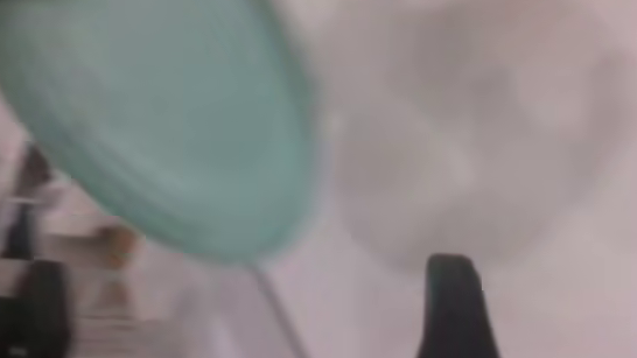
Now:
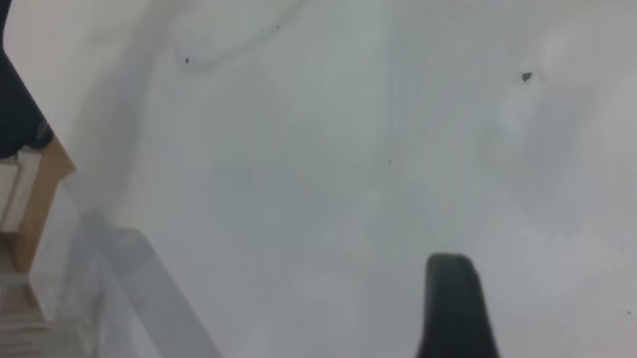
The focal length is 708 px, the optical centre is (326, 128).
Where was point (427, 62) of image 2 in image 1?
[598, 104]
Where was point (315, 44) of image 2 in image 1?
[463, 74]
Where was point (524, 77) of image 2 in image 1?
out of view
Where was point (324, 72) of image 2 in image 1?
[472, 105]
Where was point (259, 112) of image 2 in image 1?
[395, 140]
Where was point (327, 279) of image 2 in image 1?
hidden
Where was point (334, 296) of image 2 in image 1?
hidden
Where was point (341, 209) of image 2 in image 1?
[483, 254]
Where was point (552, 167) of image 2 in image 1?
out of view
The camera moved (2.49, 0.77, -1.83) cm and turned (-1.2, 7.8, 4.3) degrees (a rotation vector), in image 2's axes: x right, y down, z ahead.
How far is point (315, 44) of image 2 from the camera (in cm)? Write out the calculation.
Match in image 1: (463, 74)
Lens distortion: small
Corrected for the turn = (463, 74) rotated by (1.2, -7.8, -4.3) degrees = (360, 54)
Shift in x = 360 - 315 = 45 px
Pixels from centre = 360 - 326 = 34 px
Depth = (focal length * move right - pixels from centre * move ahead) / shift = (708 * 2.49 - 34 * (-1.83)) / 45 = (1762.92 - (-62.22)) / 45 = 1825.14 / 45 = 40.6 cm
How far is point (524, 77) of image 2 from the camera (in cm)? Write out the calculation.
Match in image 1: out of view, so can't triangulate
Depth: about 29.9 cm
